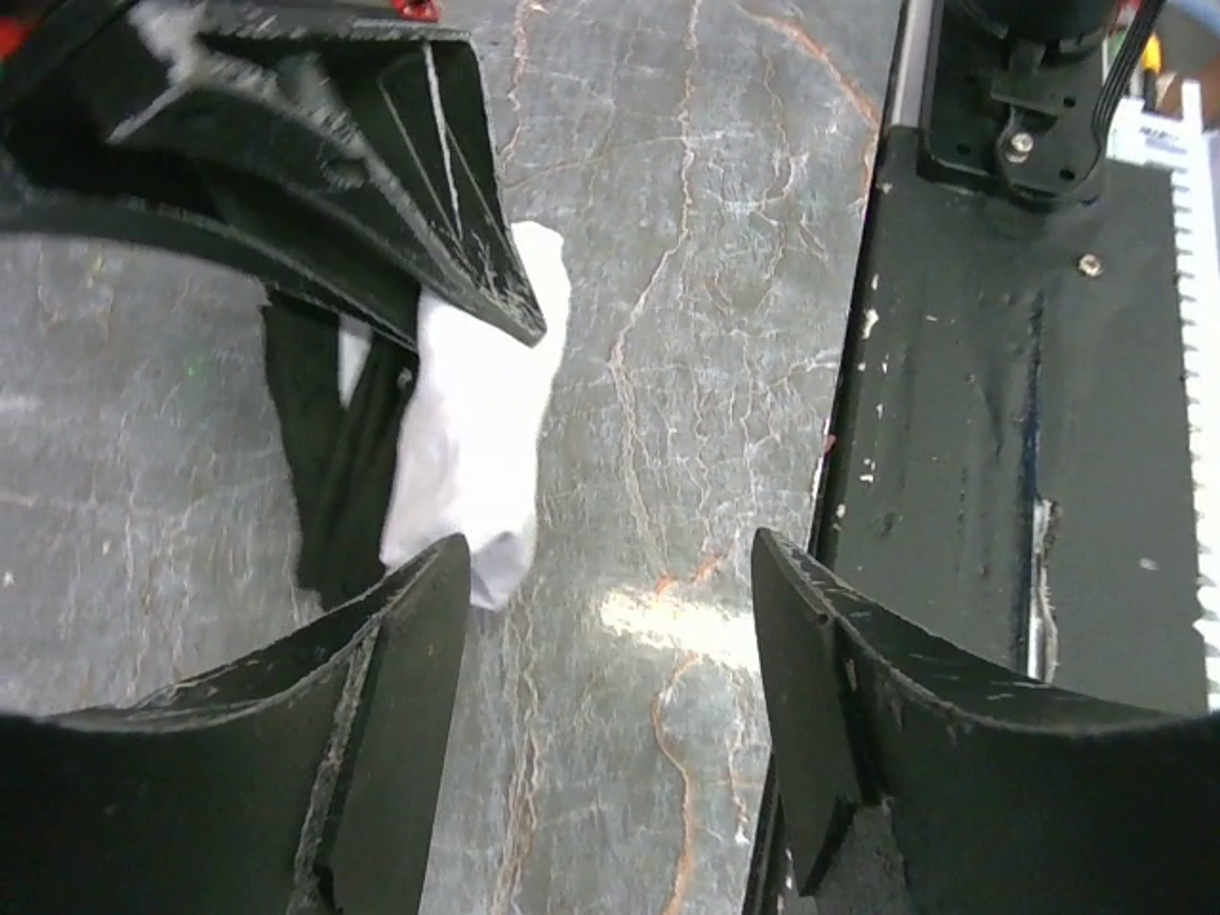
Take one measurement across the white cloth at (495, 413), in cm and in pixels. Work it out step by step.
Physical size ≈ 3.4 cm
Endpoints: (411, 400), (541, 421)
Apparent size = √((541 − 411)² + (421 − 400)²) = 132 px
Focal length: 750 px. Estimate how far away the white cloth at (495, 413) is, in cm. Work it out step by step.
Depth = focal length × physical size / apparent size = 750 × 3.4 / 132 = 19.3 cm
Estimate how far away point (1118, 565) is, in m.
0.23
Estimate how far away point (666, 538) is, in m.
0.23
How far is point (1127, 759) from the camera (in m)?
0.04
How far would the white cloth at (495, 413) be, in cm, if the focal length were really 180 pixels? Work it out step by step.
Depth = focal length × physical size / apparent size = 180 × 3.4 / 132 = 4.6 cm
